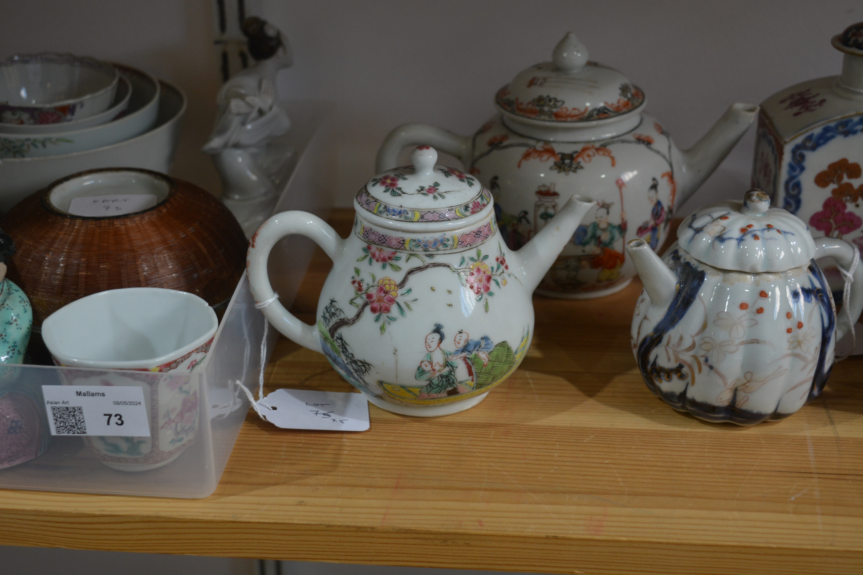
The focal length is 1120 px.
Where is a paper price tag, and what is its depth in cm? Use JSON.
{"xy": [316, 410], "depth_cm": 59.7}
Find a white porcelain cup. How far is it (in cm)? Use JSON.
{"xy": [137, 348], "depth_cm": 58.6}
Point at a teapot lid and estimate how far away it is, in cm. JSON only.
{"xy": [569, 91], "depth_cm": 62.7}
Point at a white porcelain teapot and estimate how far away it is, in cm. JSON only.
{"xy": [579, 157], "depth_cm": 62.8}
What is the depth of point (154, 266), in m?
0.58
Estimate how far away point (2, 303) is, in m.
0.55
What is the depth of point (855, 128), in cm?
61.3
